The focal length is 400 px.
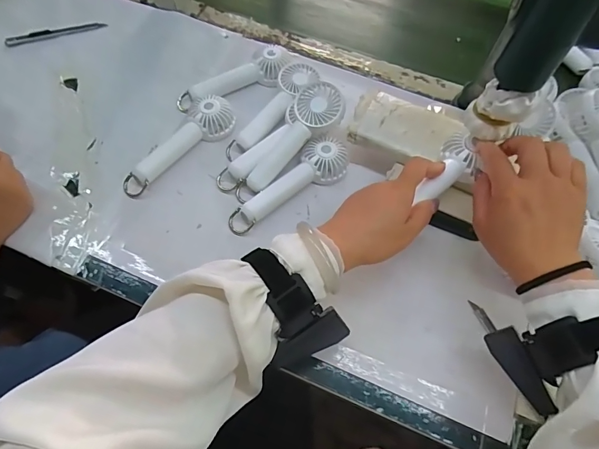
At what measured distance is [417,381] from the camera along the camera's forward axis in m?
0.38

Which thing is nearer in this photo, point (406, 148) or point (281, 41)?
point (406, 148)

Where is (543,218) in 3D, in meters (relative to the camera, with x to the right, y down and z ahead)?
(0.202, -0.005, 0.328)

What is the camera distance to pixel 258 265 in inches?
13.36

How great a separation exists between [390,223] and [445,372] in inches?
6.30

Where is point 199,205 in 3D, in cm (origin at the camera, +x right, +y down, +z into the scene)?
(-11.6, -2.2, 46.0)

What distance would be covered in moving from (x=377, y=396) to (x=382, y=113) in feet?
1.00

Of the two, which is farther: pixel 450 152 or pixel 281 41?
pixel 281 41

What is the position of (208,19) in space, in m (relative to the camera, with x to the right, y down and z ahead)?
(-0.139, -0.313, 0.605)

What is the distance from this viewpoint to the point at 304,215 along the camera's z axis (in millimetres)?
457

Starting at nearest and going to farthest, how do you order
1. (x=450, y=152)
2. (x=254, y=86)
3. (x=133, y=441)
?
(x=133, y=441) < (x=450, y=152) < (x=254, y=86)

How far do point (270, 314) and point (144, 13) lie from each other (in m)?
0.54

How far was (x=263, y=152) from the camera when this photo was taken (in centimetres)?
46.2

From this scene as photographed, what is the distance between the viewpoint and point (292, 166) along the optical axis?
473mm

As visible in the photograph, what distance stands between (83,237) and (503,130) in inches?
17.63

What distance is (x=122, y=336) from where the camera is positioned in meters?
0.29

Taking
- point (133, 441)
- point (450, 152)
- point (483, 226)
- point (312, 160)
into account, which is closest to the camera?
point (133, 441)

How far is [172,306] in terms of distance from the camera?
0.30 m

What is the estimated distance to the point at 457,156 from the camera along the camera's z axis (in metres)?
0.41

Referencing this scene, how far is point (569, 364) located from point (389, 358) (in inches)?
5.91

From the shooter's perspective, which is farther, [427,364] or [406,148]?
[406,148]

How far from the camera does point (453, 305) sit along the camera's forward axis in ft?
1.36

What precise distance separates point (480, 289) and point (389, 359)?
124mm
